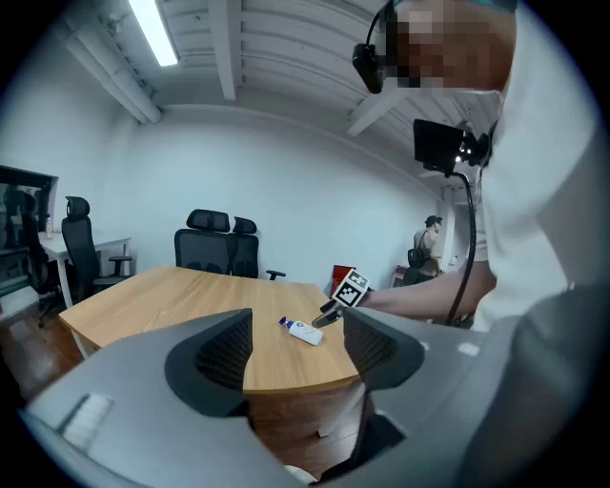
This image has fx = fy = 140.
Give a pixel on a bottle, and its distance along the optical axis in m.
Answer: (305, 331), 0.42 metres
